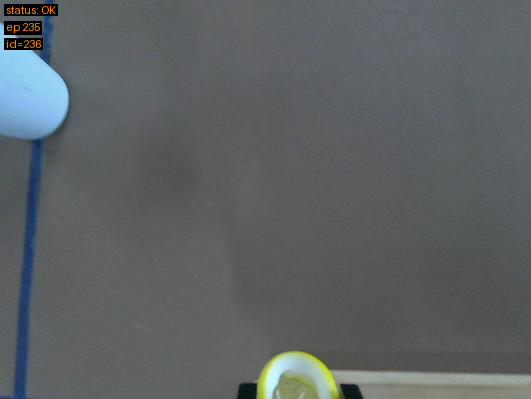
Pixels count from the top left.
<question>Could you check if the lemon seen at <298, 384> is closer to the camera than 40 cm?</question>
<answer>yep</answer>
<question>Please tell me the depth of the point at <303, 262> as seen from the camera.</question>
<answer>roughly 26.4 cm</answer>
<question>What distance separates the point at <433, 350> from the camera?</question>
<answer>roughly 24.4 cm</answer>
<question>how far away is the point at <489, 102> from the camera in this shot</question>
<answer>roughly 25.5 cm</answer>
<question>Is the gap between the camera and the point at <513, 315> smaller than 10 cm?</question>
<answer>nope</answer>
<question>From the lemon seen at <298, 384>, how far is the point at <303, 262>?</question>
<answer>roughly 11.3 cm</answer>
